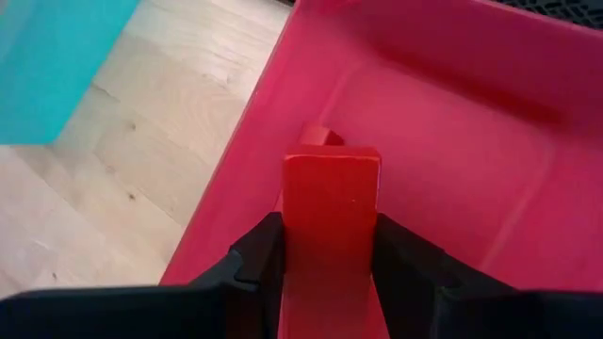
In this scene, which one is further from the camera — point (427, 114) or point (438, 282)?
point (427, 114)

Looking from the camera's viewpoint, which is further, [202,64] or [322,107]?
[202,64]

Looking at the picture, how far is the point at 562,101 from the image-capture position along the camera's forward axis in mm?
117

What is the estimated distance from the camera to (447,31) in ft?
0.377

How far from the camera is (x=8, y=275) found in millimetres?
260

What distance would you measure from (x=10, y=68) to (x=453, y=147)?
0.908 ft

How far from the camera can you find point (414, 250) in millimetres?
75

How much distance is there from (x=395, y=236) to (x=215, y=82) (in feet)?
0.540

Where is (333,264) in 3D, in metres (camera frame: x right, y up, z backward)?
(0.010, -0.030, -0.098)

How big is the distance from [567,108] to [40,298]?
0.164 metres

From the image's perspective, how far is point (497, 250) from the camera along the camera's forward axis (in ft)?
0.459

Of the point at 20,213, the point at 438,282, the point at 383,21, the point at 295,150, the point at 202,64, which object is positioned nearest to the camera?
the point at 438,282

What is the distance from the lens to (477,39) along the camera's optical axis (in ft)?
0.360

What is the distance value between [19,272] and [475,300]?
1.133 feet

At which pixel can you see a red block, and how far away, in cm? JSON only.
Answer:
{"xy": [330, 226], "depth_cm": 9.4}

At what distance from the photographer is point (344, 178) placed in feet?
0.298

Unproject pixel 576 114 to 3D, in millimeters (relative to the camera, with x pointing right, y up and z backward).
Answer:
(108, 22, -119)

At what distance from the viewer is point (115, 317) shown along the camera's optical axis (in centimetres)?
3.4
